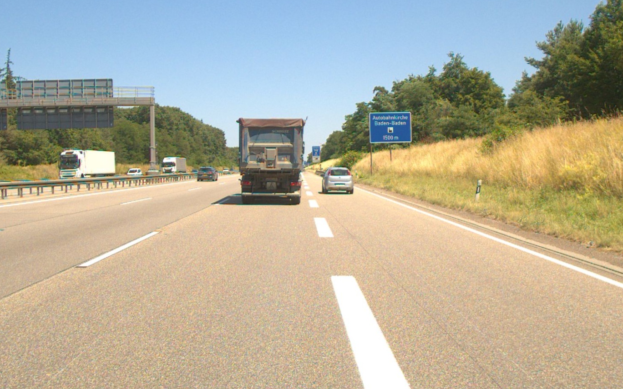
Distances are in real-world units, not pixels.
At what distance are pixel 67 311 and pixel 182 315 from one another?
4.03 ft

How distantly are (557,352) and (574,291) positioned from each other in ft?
11.6

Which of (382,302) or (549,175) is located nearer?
(382,302)

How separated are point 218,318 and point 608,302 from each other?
4521 mm

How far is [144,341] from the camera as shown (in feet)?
21.3

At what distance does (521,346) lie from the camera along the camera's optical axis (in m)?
6.51

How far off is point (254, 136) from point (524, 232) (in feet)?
42.7

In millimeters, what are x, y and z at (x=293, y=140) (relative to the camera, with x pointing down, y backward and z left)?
(-1977, -28097, 703)

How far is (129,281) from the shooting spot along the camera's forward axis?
9802mm

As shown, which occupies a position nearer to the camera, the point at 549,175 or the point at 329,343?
the point at 329,343

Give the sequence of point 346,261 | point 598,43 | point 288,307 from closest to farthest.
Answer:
point 288,307 → point 346,261 → point 598,43

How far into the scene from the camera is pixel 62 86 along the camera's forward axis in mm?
70336

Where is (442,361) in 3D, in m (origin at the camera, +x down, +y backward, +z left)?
(1.27, -5.96, -1.04)

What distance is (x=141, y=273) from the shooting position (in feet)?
34.2

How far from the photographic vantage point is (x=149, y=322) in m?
7.25

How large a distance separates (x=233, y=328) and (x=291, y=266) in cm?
443

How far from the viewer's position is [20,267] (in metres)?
11.0

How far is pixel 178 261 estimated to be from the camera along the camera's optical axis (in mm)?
11882

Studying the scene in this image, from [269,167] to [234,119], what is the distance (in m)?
2.17

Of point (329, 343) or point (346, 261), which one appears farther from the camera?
point (346, 261)

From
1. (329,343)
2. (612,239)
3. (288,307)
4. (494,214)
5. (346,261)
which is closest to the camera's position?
(329,343)

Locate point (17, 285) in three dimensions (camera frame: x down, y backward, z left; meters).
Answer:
(1.11, -9.41, 3.78)

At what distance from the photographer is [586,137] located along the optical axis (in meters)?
23.9
